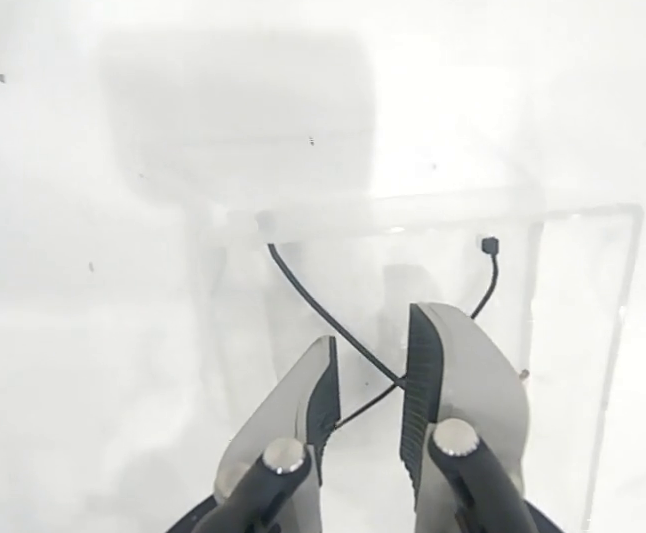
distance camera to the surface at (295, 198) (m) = 0.132
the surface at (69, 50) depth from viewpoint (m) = 0.127
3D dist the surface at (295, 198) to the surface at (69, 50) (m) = 0.064
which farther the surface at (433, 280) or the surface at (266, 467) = surface at (433, 280)
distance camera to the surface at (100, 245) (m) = 0.138
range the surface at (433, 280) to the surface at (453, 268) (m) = 0.007
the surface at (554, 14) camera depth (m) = 0.118
